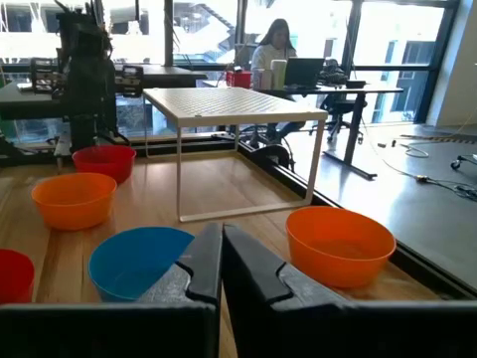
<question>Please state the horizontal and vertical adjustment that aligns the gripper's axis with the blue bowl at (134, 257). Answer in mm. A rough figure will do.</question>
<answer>left: 78 mm, down: 154 mm</answer>
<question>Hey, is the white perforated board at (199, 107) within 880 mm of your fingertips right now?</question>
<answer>yes</answer>
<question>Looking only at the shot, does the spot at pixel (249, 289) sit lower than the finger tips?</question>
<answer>yes</answer>
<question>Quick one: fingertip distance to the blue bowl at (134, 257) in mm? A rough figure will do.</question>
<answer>283 mm</answer>
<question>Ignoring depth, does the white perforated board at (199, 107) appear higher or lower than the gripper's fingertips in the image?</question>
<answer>higher</answer>
